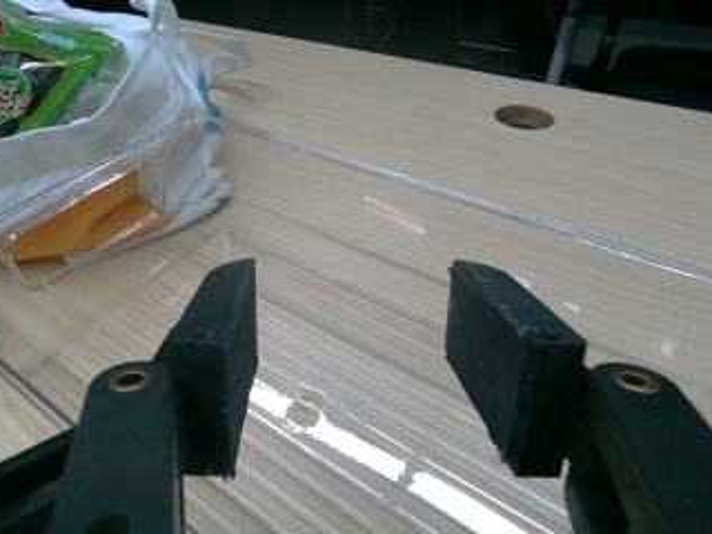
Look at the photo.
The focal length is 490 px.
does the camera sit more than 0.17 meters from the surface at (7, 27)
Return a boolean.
true
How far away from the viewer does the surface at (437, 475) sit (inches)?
~7.6 inches
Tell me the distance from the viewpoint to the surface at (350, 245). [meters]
~0.297 meters
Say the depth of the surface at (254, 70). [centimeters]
~51.3 centimeters
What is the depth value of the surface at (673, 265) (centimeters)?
~28.9 centimeters
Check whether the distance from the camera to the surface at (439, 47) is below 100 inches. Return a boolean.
true
